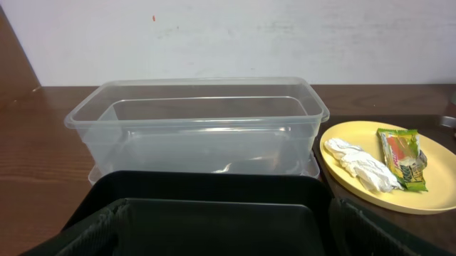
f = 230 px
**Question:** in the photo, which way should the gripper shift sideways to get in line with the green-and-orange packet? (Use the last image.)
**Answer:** Right

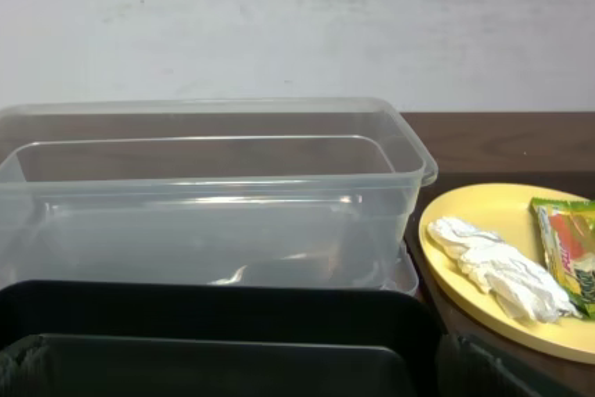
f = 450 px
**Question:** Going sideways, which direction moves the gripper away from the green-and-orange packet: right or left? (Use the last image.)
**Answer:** Left

